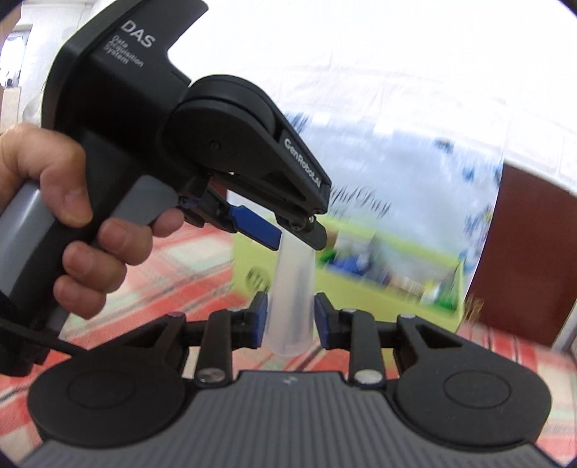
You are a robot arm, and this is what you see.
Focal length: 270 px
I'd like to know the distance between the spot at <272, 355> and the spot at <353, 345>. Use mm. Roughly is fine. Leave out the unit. 210
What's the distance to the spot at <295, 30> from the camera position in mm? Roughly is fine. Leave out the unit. 407
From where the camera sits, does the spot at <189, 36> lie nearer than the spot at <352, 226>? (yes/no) No.
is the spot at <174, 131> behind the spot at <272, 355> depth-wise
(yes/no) No.
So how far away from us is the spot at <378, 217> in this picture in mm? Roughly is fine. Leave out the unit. 389
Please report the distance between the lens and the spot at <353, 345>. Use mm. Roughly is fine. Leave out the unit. 73
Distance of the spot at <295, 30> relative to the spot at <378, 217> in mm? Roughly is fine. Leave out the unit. 388
